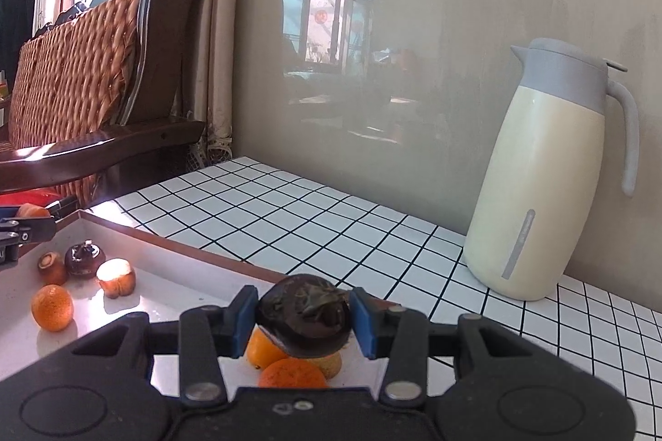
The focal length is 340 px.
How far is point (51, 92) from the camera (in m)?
0.795
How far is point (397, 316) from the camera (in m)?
0.097
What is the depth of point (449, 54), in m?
0.401
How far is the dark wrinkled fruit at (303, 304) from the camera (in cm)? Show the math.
Physical span ≈ 3.4 cm
Endpoints: (303, 274), (303, 358)
Span in the image = 358 − 274 = 84 px
Depth = focal length × physical span ÷ span in the image = 340 × 3.4 ÷ 84 = 13.8 cm
